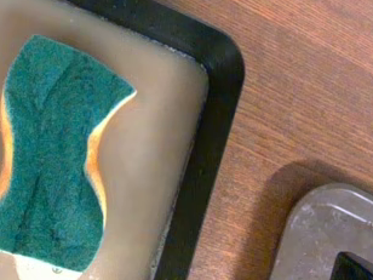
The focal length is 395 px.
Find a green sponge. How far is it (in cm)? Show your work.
Pixel: (54, 155)
Edge pixels: (27, 256), (82, 53)
Size in the image = √((82 − 27)² + (256 − 53)²) = 210 px
True size ≈ 11.4 cm
Depth = focal length × true size / size in the image = 395 × 11.4 / 210 = 21.4 cm
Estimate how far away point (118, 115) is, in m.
0.25
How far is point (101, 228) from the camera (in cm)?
21.5
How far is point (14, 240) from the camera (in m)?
0.20
